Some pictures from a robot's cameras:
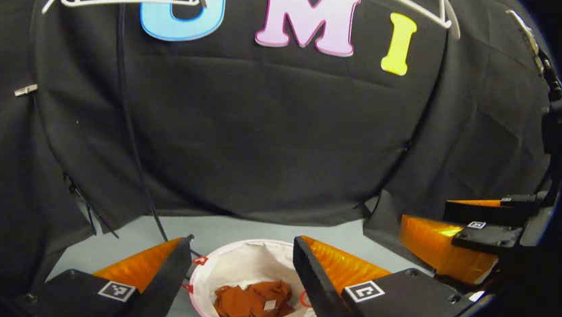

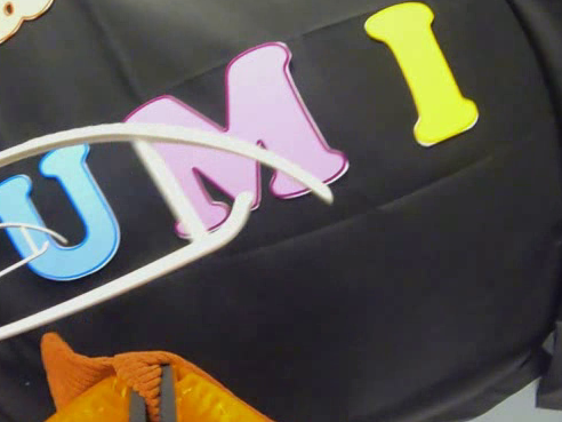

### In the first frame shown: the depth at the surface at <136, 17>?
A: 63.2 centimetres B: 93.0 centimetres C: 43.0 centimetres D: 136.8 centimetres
C

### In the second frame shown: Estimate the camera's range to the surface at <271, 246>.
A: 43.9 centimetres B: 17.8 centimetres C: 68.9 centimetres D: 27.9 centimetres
C

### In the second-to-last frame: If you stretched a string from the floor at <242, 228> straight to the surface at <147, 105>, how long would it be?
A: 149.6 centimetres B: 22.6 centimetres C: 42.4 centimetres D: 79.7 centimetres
D

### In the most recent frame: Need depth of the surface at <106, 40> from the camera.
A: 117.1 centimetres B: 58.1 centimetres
B

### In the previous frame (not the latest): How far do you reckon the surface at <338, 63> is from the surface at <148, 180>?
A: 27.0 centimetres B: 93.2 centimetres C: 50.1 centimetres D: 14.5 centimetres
B

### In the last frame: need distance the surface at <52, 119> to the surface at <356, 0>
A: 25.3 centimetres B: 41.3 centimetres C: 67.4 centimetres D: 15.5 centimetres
C

